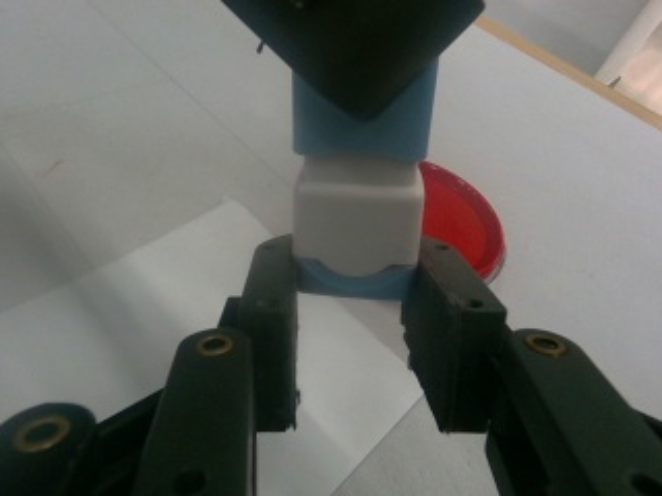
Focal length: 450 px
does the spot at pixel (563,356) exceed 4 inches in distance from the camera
No.
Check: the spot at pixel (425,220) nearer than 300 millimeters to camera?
Yes.
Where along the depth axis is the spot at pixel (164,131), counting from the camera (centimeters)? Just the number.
21.0
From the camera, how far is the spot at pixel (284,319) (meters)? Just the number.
0.073
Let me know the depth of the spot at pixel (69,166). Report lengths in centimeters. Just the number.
18.2
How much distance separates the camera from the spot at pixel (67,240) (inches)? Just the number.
6.3
